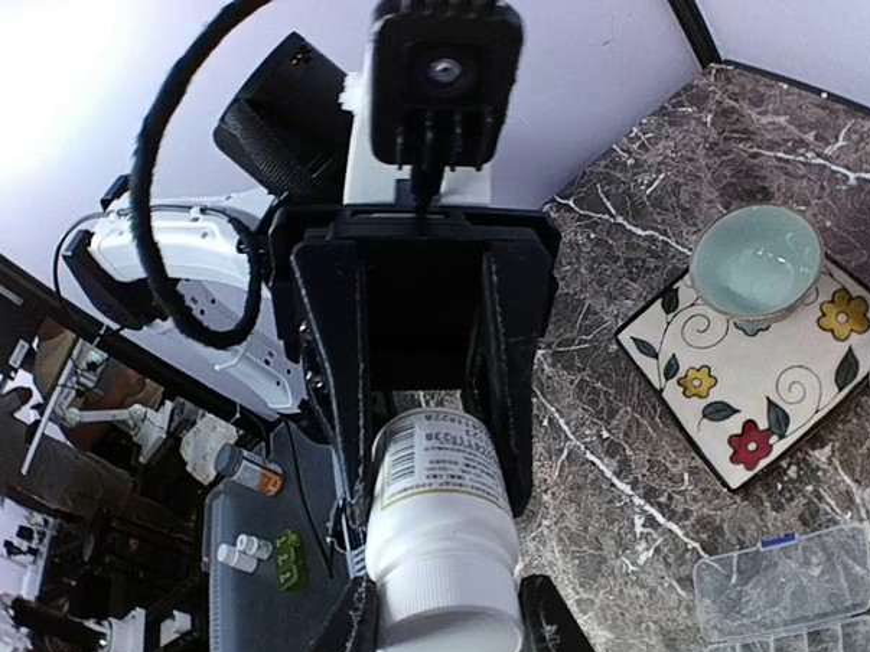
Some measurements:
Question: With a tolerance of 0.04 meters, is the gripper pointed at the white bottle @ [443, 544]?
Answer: Yes

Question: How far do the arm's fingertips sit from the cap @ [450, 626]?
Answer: 1.5 centimeters

